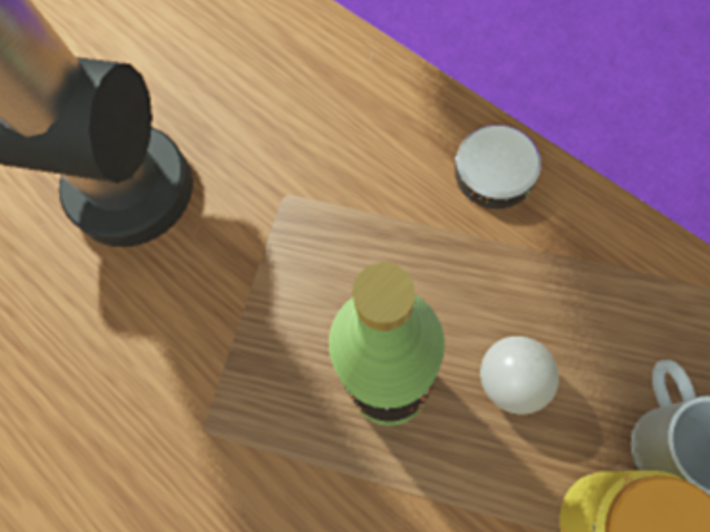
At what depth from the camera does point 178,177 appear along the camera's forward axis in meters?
0.621

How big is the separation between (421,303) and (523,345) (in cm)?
16.7

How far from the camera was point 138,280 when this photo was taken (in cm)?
62.3

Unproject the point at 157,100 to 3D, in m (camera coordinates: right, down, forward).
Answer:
(-0.231, -0.194, 0.696)

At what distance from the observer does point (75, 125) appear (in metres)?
0.464

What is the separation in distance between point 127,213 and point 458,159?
342 millimetres

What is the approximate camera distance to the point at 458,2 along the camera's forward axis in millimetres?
1823

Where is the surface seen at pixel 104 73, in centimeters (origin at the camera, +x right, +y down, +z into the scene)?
(-19.9, -15.3, 47.0)

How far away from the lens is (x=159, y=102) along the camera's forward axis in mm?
695

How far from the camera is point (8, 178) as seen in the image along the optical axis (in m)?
0.673

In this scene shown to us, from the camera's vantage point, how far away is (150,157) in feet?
2.005

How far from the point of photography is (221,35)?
28.40 inches

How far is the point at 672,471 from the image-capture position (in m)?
0.471

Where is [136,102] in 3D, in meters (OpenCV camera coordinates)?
(-0.192, -0.145, 0.525)
